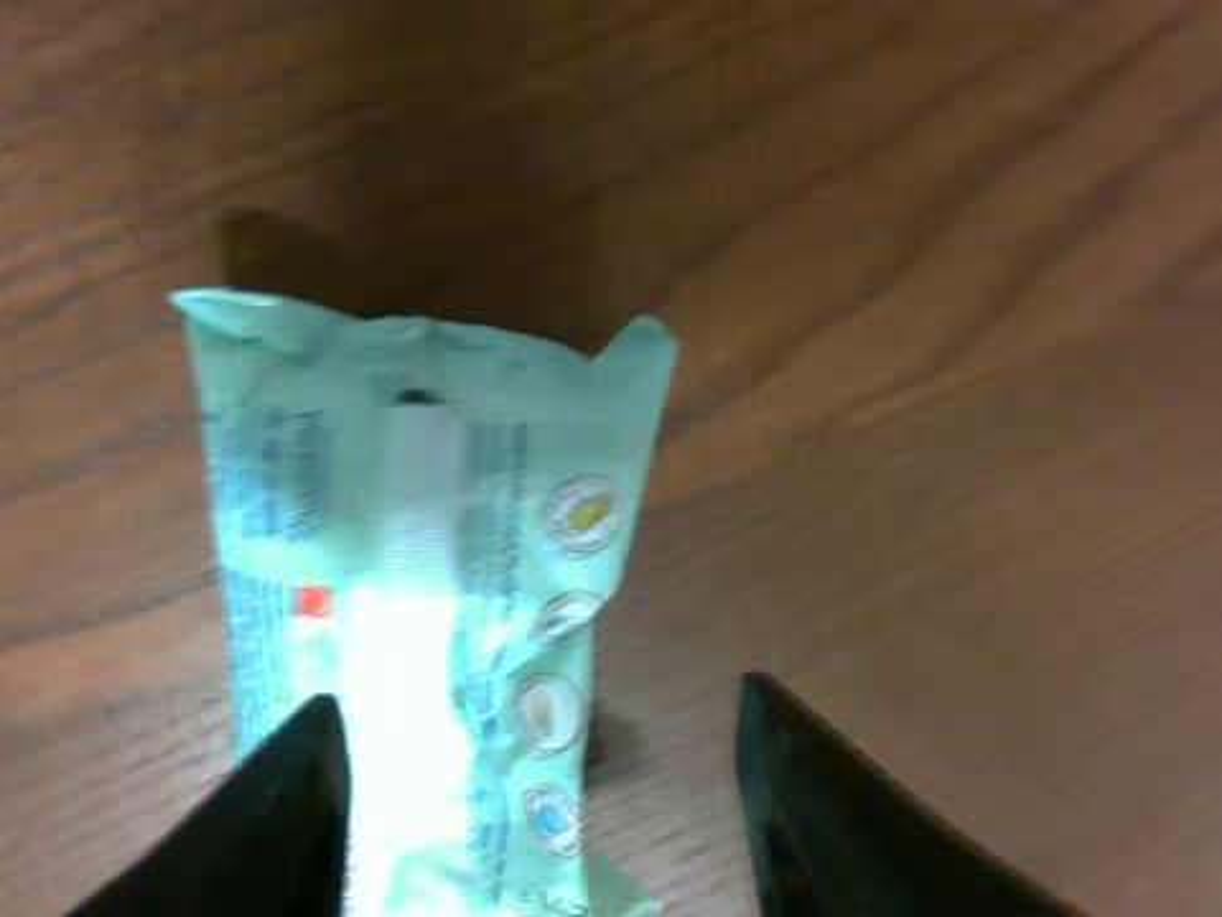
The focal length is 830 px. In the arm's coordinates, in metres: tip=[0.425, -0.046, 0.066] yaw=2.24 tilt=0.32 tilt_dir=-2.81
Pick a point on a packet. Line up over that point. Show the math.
Packet: pixel (428, 447)
Spot straight below the gripper: (495, 645)
Gap right in the picture ≈ -0.010 m
Gap up in the picture ≈ 0.032 m
Picture right, in the arm's axes = (cos(yaw), sin(yaw)) = (cos(2.24), sin(2.24)) = (-0.620, 0.784)
Picture up, in the arm's axes = (-sin(yaw), cos(yaw)) = (-0.784, -0.620)
Move = gap right * picture right + gap up * picture up = -0.010 * (-0.620, 0.784) + 0.032 * (-0.784, -0.620) = (-0.019, -0.028) m
Goal = tip + move = (0.425, -0.046) + (-0.019, -0.028) = (0.406, -0.074) m
Distance to move = sqrt((-0.019)^2 + (-0.028)^2) = 0.034 m
Lined up to begin with (within 0.02 m)? 0.034 >= 0.02, so no
